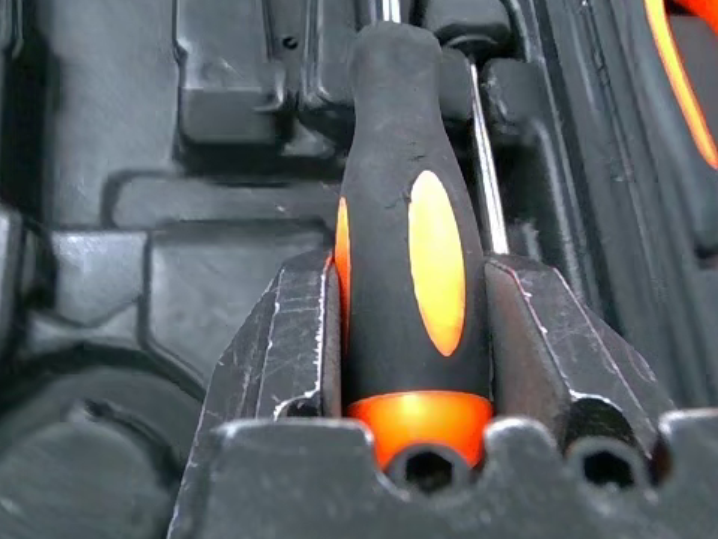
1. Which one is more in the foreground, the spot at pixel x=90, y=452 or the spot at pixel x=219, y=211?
The spot at pixel x=90, y=452
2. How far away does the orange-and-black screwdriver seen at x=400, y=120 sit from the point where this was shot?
9.8 cm
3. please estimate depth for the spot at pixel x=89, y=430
10.4 cm
